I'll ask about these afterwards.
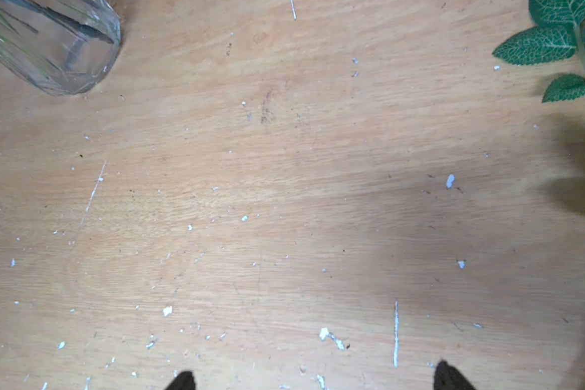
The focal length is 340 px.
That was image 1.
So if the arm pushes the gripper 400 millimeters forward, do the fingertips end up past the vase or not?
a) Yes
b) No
a

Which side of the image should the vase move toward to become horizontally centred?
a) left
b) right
b

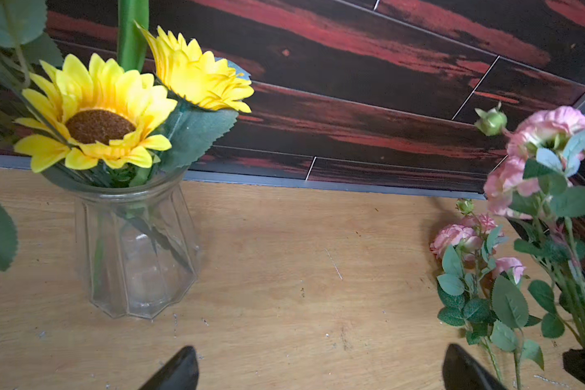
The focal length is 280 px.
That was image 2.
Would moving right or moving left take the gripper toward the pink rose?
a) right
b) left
a

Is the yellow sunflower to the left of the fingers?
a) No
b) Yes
b

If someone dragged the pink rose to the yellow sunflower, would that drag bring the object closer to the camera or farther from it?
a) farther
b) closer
b

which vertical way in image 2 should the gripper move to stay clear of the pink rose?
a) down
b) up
a

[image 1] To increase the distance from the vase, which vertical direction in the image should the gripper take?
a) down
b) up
a

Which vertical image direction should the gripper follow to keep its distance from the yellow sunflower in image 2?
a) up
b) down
b

